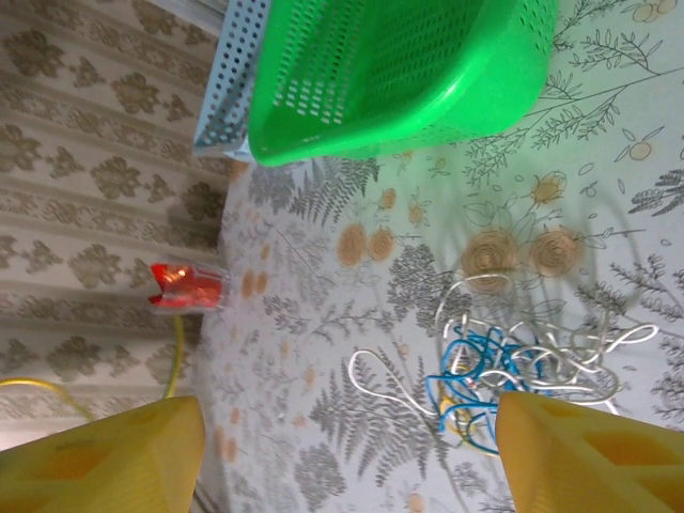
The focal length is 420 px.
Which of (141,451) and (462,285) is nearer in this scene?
(141,451)

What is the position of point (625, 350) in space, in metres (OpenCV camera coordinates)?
(0.132, 0.044, 0.194)

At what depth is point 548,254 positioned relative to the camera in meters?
0.233

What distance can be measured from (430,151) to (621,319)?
18.1 centimetres

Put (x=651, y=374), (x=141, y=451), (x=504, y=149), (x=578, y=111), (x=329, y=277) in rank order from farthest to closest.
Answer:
(x=329, y=277)
(x=504, y=149)
(x=578, y=111)
(x=651, y=374)
(x=141, y=451)

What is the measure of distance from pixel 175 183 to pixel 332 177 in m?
0.389

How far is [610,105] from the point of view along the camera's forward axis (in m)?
0.221

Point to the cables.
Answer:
[503, 362]

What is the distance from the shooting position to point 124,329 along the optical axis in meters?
0.658

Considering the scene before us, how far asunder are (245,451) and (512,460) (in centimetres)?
44.4

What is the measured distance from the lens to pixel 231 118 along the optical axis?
60.0cm

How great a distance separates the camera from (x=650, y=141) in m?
0.203

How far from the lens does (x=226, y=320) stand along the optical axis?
1.908ft

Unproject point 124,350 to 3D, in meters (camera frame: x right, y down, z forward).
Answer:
(-0.351, 0.149, 0.658)

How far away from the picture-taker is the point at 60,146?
60.6cm

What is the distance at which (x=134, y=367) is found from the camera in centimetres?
66.7

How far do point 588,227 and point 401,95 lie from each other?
20.2cm

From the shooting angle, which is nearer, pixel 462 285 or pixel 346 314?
pixel 462 285
